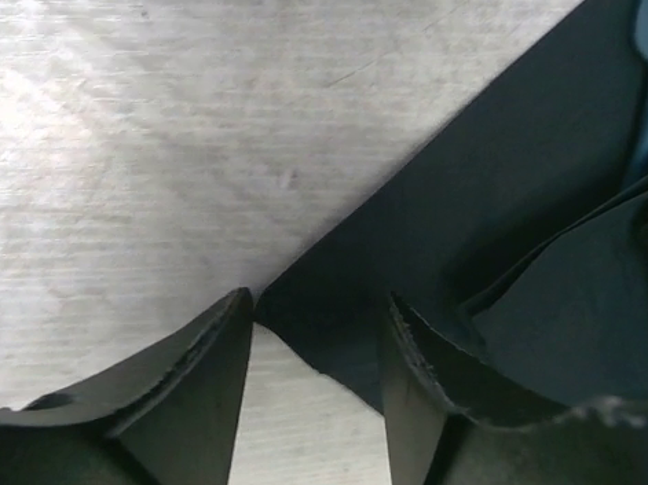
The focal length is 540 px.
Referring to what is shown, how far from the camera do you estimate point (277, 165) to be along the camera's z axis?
13.6 centimetres

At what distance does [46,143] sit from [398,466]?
4.15 inches

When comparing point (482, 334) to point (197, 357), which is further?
point (482, 334)

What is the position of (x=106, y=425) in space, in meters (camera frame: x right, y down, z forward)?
(-0.024, 0.020, 0.061)

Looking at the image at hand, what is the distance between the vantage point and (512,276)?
16.0 centimetres

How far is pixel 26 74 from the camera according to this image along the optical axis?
0.379 ft

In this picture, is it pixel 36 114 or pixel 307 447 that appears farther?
pixel 307 447

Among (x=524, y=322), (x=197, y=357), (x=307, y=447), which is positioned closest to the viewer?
(x=197, y=357)

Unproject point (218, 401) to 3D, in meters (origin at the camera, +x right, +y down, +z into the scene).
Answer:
(-0.022, 0.034, 0.115)

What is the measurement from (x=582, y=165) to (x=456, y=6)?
0.059 meters

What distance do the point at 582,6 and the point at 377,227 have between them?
76 mm

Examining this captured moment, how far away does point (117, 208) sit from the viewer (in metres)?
0.133

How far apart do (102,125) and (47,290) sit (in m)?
0.047

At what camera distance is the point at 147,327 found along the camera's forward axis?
152mm

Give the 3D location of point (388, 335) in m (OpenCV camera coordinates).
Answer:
(0.016, 0.023, 0.132)

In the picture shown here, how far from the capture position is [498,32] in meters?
0.131

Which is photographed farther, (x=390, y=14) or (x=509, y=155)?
(x=509, y=155)

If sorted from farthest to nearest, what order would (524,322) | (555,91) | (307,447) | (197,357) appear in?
(307,447)
(524,322)
(555,91)
(197,357)

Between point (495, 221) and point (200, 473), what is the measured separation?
10.3 cm

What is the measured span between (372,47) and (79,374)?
120mm

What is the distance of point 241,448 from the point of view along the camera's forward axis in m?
0.181

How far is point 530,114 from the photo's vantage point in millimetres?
142

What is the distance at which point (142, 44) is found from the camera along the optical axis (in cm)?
11.7
